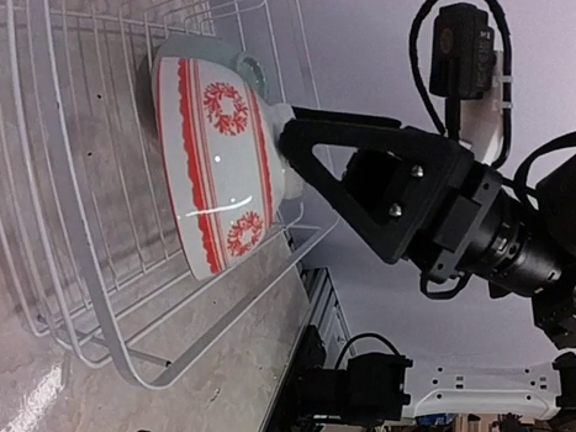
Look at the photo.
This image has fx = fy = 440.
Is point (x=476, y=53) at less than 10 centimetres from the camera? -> No.
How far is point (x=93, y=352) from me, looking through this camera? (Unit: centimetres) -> I'd say 27.5 centimetres.
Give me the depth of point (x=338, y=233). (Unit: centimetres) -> Around 66.0 centimetres.
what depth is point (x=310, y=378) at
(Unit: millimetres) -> Depth: 530 millimetres.
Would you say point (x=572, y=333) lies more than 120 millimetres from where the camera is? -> Yes.
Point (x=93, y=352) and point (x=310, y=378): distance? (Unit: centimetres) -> About 32.4 centimetres, straight-line.
